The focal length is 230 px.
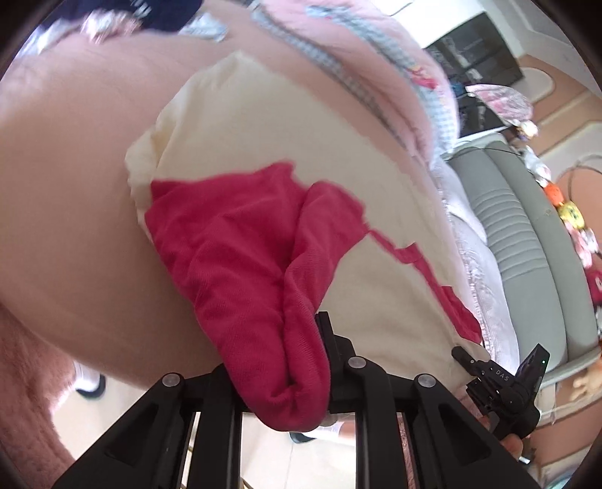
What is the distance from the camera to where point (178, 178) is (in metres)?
0.14

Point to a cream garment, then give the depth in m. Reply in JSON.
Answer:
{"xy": [281, 131], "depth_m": 0.233}

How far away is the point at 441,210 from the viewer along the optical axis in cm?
69.0

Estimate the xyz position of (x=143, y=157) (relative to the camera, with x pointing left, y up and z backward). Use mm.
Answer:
(108, 68, -125)

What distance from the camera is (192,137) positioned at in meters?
0.16

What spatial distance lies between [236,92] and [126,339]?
267mm

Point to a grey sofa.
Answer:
[526, 244]

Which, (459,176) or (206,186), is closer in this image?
(206,186)

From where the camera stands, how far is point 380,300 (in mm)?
200

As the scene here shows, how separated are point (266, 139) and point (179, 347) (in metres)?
0.20

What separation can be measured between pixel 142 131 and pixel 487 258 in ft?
3.59

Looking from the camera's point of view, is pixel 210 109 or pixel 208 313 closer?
pixel 208 313

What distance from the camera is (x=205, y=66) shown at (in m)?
0.21

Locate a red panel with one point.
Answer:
(233, 240)

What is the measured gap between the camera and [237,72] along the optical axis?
0.781 feet

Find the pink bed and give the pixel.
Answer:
(67, 210)

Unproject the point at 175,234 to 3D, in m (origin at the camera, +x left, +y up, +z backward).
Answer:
(0.064, 0.011, -0.108)

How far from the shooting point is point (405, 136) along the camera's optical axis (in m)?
0.69

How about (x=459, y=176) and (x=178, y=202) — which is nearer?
(x=178, y=202)

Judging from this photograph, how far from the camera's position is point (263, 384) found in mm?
65

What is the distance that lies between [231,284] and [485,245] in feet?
3.76
